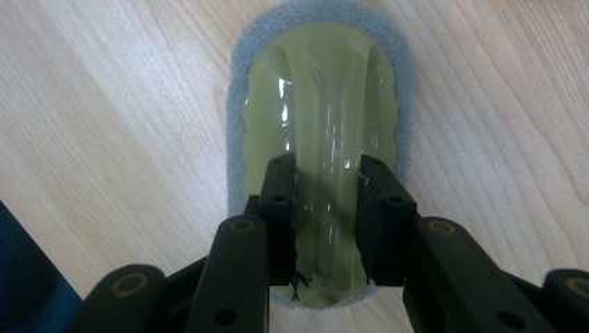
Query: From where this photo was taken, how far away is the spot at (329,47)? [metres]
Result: It's 0.091 metres away.
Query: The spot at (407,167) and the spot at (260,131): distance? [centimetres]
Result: 8.5 centimetres or so.
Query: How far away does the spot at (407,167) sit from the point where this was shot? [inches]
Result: Estimated at 6.0 inches.
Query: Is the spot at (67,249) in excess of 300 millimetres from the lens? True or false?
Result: False
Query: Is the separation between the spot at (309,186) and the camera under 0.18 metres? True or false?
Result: True
